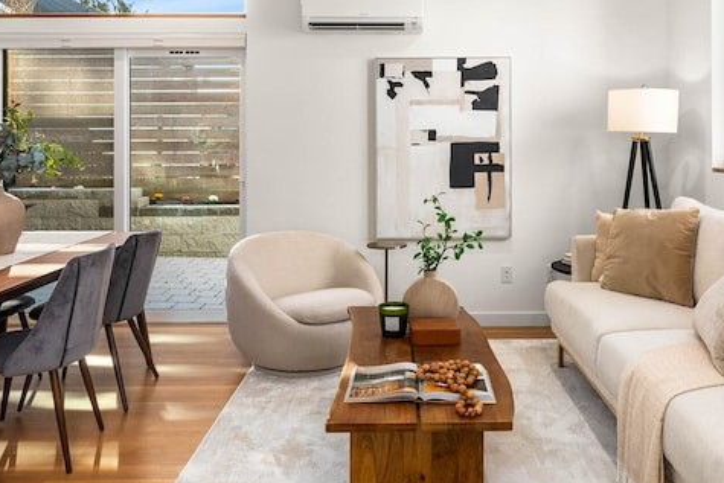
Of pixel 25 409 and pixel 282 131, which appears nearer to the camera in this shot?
pixel 25 409

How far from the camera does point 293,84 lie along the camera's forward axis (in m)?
5.27

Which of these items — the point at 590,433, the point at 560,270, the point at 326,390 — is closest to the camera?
the point at 590,433

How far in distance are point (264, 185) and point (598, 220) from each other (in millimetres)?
2389

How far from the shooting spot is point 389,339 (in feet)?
10.7

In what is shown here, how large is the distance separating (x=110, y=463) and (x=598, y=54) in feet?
13.4

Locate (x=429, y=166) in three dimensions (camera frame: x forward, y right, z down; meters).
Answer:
(5.25, 0.48, -0.53)

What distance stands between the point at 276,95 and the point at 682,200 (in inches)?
110

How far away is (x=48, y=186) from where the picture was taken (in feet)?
18.5

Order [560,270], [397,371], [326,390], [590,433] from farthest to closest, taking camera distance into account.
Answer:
[560,270]
[326,390]
[590,433]
[397,371]

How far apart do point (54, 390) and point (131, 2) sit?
3.51m

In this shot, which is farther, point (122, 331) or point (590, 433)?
point (122, 331)

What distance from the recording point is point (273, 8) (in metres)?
5.25

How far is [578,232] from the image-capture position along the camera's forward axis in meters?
5.33

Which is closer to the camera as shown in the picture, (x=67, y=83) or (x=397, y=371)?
(x=397, y=371)

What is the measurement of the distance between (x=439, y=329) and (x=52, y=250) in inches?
77.5

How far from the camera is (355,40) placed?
17.1 ft

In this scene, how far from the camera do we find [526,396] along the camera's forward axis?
374 cm

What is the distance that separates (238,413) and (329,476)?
85cm

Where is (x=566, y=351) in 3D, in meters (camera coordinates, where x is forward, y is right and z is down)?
(4.13, 1.14, 0.61)

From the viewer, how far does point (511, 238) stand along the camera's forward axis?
5.31 meters

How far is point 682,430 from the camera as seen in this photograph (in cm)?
217

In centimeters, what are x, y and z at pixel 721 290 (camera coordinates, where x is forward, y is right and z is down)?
(266, 132, 18)
